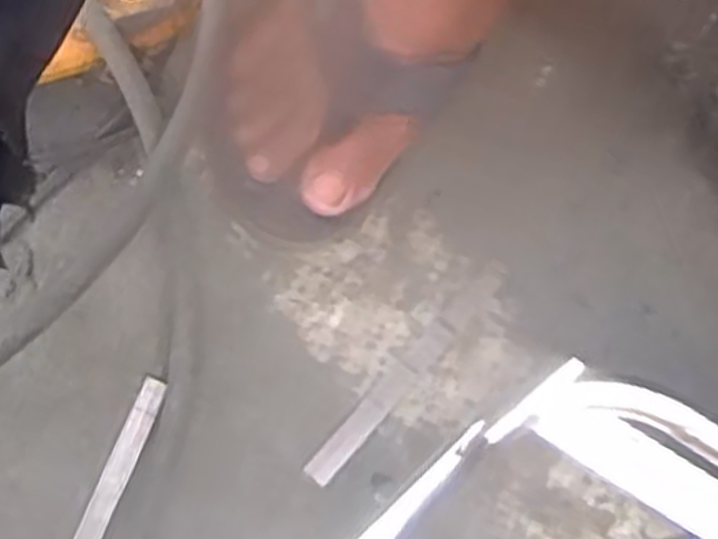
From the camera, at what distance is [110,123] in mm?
494

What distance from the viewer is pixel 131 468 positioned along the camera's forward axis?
450mm

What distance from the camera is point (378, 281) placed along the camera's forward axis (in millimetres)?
498

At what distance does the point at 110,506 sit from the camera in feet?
1.456

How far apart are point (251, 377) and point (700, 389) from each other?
21.6cm

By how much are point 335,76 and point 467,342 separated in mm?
147

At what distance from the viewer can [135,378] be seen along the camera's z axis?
0.464 metres

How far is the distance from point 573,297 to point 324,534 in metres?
0.173

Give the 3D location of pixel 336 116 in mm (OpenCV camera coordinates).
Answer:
(-14, -75, 481)

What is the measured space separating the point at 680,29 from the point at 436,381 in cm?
28.7

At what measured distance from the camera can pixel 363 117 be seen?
0.483m

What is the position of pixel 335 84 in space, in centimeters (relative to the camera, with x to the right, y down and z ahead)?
(-1.5, -9.0, 48.1)

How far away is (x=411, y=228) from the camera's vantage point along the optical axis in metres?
0.510

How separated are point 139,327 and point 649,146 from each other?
290 millimetres

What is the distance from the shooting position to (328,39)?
1.580 ft

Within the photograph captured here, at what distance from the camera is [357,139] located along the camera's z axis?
0.482 meters

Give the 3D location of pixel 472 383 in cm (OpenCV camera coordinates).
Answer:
(5.1, 5.6, 48.9)
